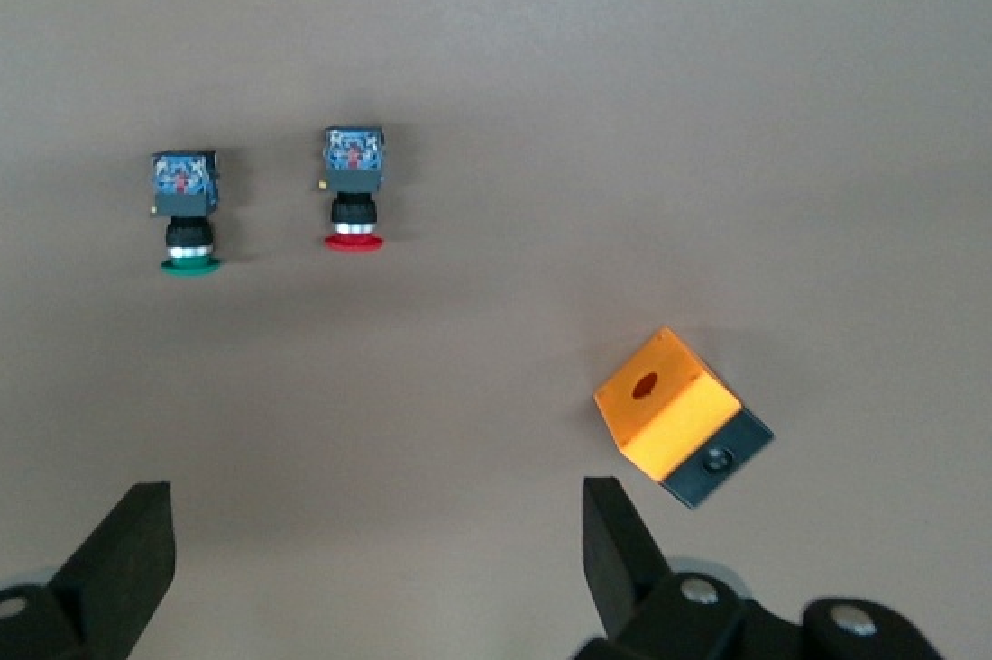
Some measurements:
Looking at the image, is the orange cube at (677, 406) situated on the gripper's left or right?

right

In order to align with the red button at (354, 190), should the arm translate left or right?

left

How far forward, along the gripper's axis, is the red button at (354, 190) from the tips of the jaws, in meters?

0.275

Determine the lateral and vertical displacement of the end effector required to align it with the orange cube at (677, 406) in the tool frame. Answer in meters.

right by 0.165 and down by 0.071

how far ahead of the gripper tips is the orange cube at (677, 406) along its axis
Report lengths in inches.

9.6

